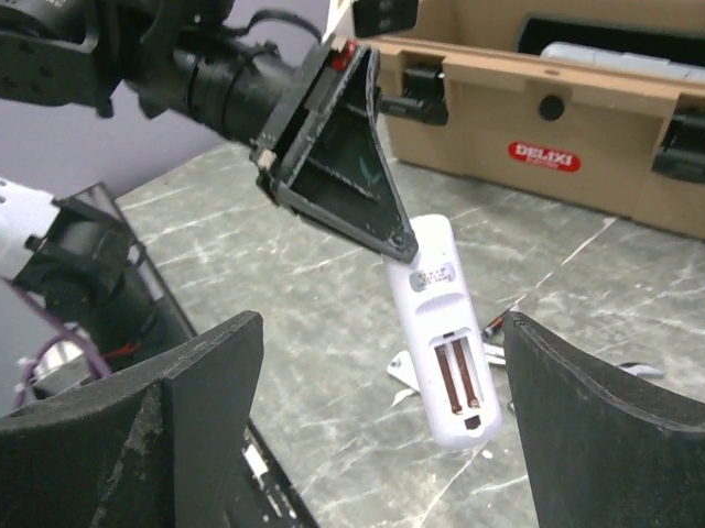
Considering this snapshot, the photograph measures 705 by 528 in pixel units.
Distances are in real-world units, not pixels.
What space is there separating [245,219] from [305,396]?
26.7cm

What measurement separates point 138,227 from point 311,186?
46.1 cm

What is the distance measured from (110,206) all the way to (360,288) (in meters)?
0.397

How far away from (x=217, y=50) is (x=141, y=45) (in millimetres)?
40

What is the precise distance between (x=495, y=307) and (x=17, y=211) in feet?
1.372

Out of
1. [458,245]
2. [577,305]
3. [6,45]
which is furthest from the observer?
[458,245]

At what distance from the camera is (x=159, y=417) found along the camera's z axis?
8.9 cm

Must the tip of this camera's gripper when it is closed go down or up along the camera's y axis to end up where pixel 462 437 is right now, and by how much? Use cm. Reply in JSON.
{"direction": "down", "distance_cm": 8.3}

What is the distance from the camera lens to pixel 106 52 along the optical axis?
0.887 feet

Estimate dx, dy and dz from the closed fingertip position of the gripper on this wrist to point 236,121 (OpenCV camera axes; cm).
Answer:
(-7.4, -9.9, 13.0)

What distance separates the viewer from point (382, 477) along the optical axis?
38.0 cm

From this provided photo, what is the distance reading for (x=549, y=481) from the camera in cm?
10.0

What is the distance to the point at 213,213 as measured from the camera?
2.103 ft

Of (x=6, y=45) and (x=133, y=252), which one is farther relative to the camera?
(x=133, y=252)

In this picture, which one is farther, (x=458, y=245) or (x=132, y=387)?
(x=458, y=245)

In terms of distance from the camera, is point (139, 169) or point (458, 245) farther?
point (139, 169)

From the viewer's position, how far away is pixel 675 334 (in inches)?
15.88

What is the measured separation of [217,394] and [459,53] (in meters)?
0.434

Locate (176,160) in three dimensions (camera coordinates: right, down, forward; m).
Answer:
(-0.269, -0.161, 0.764)

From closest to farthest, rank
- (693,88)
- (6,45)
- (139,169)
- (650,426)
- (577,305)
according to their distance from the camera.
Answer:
(650,426)
(6,45)
(693,88)
(577,305)
(139,169)

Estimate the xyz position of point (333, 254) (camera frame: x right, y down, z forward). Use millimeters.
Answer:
(-21, -11, 551)

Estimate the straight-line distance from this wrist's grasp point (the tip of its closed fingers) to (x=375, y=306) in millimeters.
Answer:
344

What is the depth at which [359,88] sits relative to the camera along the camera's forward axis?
0.269 meters

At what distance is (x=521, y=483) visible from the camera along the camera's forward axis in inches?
13.93

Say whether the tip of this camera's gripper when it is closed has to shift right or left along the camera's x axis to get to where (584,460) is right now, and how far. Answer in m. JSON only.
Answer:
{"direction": "right", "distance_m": 0.032}

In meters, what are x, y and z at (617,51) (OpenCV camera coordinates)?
(0.313, -0.252, 0.532)

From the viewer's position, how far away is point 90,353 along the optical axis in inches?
19.40
